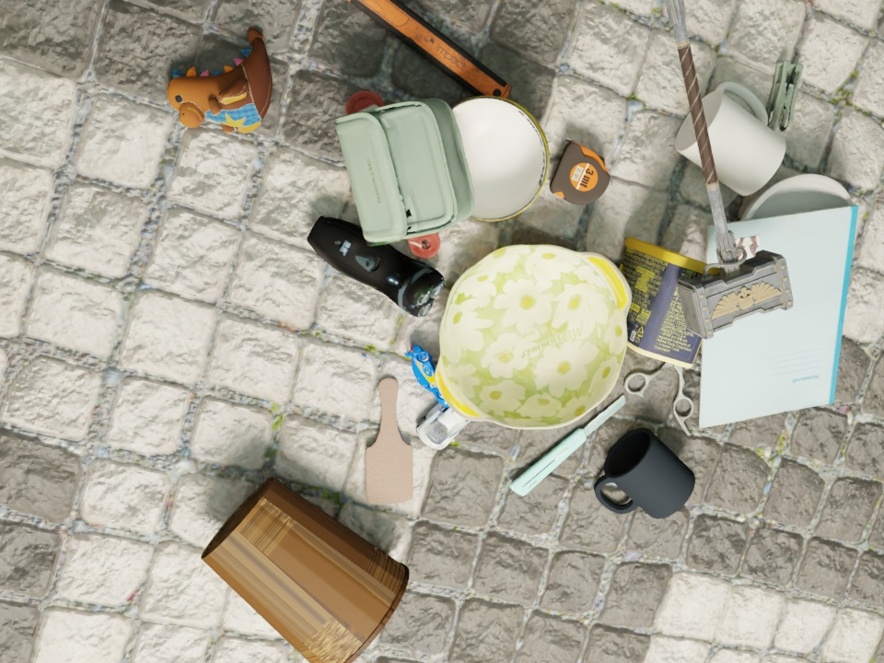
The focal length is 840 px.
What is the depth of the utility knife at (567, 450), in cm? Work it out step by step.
Edges: (514, 492), (626, 397)
True size parallel to the image plane ≈ 16.6 cm
Size in pixels = √((626 − 514)² + (492 − 397)²) = 147 px
Depth = focal length × true size ÷ size in pixels = 840 × 16.6 ÷ 147 = 94.9 cm
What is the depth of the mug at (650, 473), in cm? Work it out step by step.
Edges: (611, 446), (677, 511)
True size parallel to the image plane ≈ 10.6 cm
Size in pixels = √((677 − 611)² + (511 − 446)²) = 93 px
Depth = focal length × true size ÷ size in pixels = 840 × 10.6 ÷ 93 = 95.7 cm
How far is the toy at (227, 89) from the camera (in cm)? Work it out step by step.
Edges: (166, 89), (272, 89)
True size parallel to the image plane ≈ 9.8 cm
Size in pixels = 272 − 166 = 106 px
Depth = focal length × true size ÷ size in pixels = 840 × 9.8 ÷ 106 = 77.7 cm
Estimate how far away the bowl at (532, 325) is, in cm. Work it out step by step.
Edges: (438, 334), (627, 334)
True size parallel to the image plane ≈ 19.6 cm
Size in pixels = 627 − 438 = 189 px
Depth = focal length × true size ÷ size in pixels = 840 × 19.6 ÷ 189 = 87.1 cm
